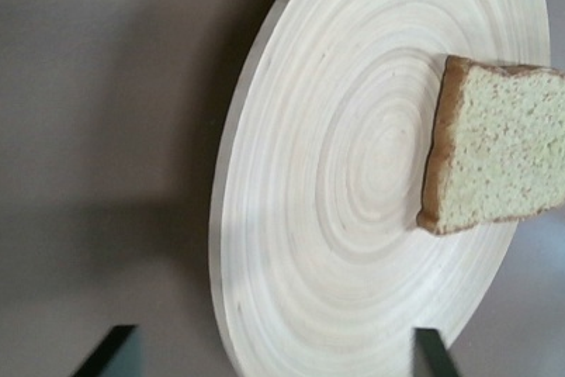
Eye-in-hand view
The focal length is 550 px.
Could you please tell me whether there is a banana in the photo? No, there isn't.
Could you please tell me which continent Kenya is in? Kenya is in Africa.
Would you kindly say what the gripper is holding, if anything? The gripper doesn't appear to be holding anything.
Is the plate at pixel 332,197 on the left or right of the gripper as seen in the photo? right
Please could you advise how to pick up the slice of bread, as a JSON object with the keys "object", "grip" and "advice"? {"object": "slice of bread", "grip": "gentle", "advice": "Hold it lightly by the crust and avoid squeezing, as it may be soft."}
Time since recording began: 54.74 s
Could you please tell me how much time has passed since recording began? 54.74 s
